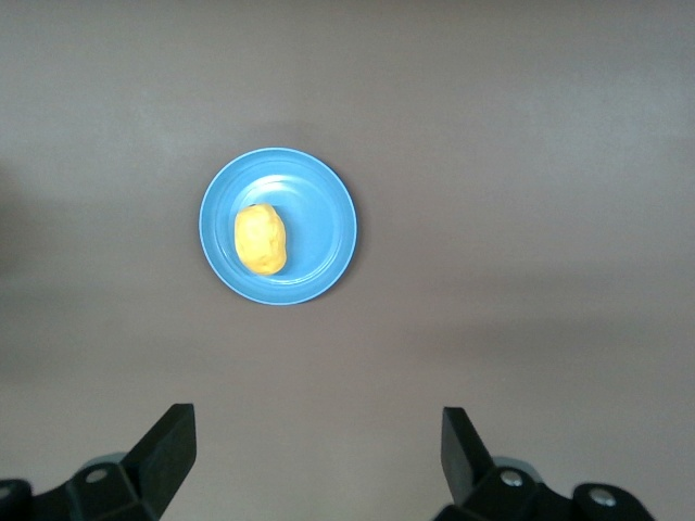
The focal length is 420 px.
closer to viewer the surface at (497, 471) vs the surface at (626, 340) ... The surface at (497, 471).
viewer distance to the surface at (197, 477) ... 61.4 cm.
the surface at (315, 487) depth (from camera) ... 61.2 cm.
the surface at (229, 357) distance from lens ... 58.2 cm.
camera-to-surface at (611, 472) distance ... 59.5 cm.
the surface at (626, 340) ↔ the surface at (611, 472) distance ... 19.7 cm.
